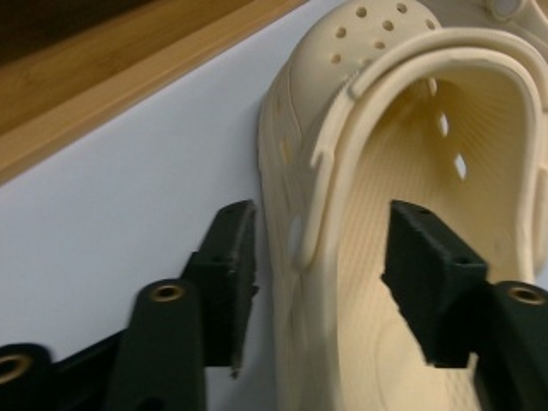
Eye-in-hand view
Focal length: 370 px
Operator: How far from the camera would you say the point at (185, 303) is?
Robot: Roughly 2.6 inches.
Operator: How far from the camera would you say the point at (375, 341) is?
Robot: Roughly 6.7 inches.
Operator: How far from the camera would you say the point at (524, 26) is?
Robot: Roughly 9.5 inches.
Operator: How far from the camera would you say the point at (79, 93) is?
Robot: Roughly 9.0 inches.
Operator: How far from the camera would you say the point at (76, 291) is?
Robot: Roughly 6.7 inches.
